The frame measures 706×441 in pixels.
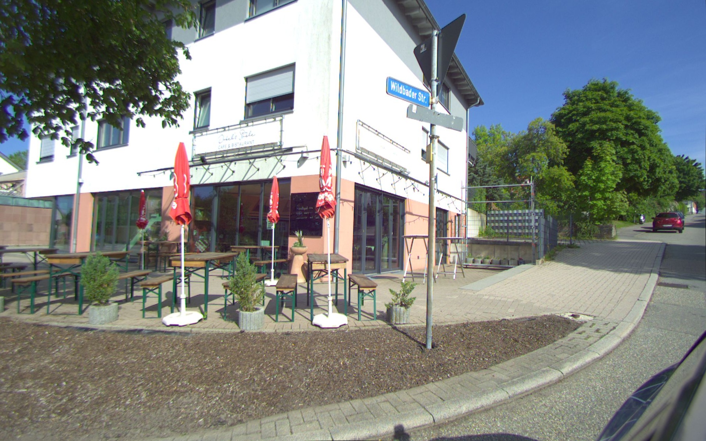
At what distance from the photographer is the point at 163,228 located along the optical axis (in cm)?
1185

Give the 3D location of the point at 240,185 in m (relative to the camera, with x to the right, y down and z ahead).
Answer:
(-3.10, -0.84, 10.47)

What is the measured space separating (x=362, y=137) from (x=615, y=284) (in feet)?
21.6

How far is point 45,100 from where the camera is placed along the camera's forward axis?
5.84 meters

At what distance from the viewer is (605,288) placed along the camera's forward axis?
7.02m

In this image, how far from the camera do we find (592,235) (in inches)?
802

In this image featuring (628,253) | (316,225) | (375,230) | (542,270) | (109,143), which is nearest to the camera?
(316,225)

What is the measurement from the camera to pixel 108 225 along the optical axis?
1433 centimetres

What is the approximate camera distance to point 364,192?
412 inches

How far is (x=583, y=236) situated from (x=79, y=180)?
81.7 feet

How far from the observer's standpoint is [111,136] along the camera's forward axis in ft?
47.9

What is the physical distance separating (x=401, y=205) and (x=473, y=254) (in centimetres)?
587

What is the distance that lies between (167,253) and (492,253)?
459 inches

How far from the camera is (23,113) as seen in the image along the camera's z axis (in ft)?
17.8

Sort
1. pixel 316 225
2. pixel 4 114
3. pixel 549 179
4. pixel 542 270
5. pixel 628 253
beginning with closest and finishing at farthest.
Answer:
pixel 4 114
pixel 316 225
pixel 542 270
pixel 628 253
pixel 549 179

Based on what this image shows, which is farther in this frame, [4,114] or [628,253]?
[628,253]

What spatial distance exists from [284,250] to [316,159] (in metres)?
2.58

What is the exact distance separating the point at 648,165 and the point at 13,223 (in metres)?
44.4

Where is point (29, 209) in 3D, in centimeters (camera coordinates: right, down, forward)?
(-2339, -48, 2681)

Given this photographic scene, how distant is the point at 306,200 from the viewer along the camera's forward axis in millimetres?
8748

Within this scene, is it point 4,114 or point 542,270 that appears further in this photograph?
point 542,270

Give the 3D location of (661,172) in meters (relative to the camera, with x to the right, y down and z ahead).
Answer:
(22.13, -2.97, 25.81)

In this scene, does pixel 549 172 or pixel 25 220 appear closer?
pixel 549 172
